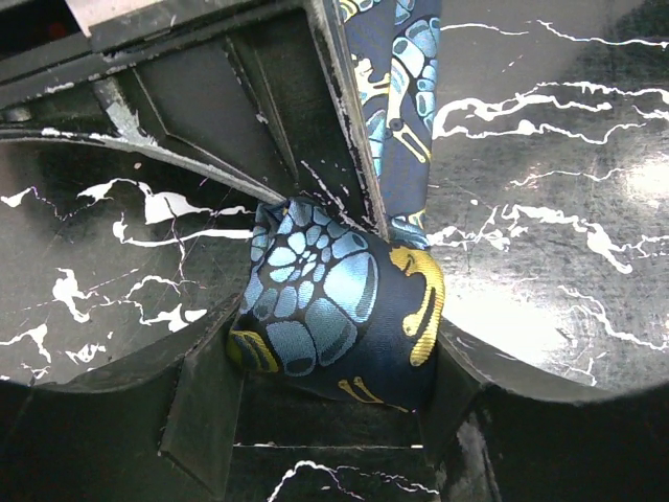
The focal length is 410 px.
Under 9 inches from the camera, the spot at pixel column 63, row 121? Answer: Yep.
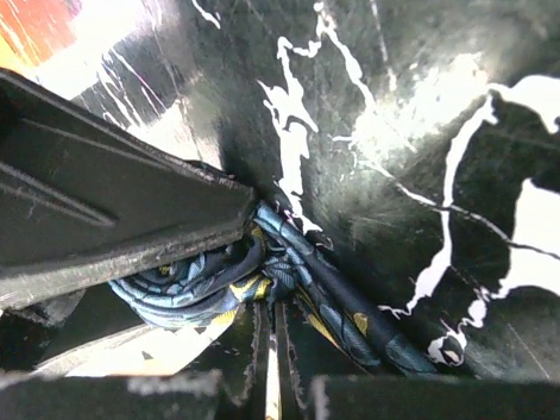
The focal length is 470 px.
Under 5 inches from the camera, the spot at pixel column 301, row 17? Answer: Yep.
